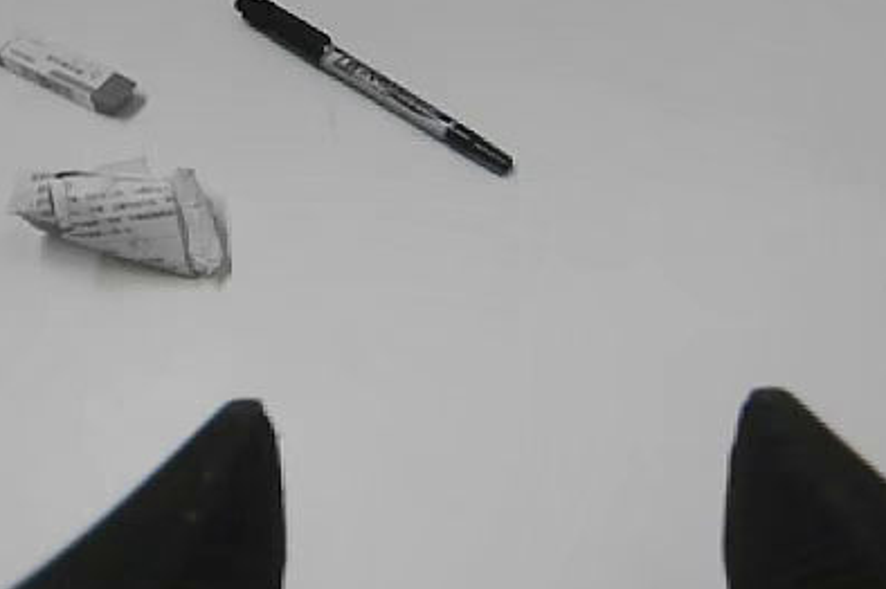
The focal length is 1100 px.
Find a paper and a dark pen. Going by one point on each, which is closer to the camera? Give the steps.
Paper: pixel (122, 212), depth ≈ 37.5 cm
Dark pen: pixel (266, 16), depth ≈ 45.5 cm
Depths: 37.5 < 45.5
Closer: paper
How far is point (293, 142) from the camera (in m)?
0.43
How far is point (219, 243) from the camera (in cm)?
40.1
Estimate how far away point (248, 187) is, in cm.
41.7
